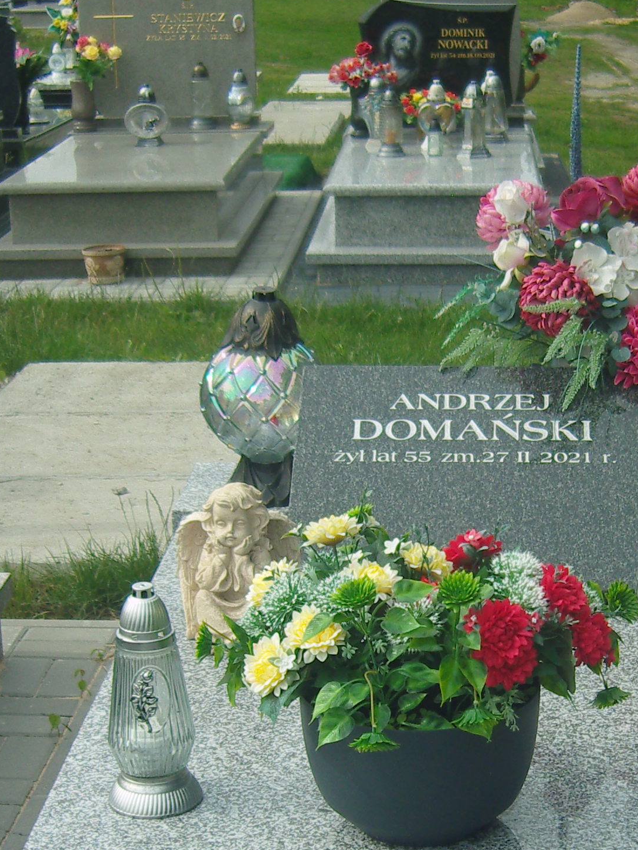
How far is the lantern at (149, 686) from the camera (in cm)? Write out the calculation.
Endpoints: (146, 582), (158, 817)
True size ≈ 29.8 cm
Size in the image = √((158 − 146)² + (817 − 582)²) = 235 px
Focal length ≈ 1880 px
Distance from the camera = focal length × true size ÷ size in the image = 1880 × 29.8 ÷ 235 = 238.4 cm
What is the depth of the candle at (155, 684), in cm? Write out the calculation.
Endpoints: (146, 581), (158, 817)
True size ≈ 29.9 cm
Size in the image = √((158 − 146)² + (817 − 581)²) = 236 px
Distance from the camera = focal length × true size ÷ size in the image = 1880 × 29.9 ÷ 236 = 238.2 cm
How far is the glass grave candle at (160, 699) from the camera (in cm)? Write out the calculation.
Endpoints: (147, 582), (158, 817)
True size ≈ 29.8 cm
Size in the image = √((158 − 147)² + (817 − 582)²) = 235 px
Distance from the camera = focal length × true size ÷ size in the image = 1880 × 29.8 ÷ 235 = 238.4 cm
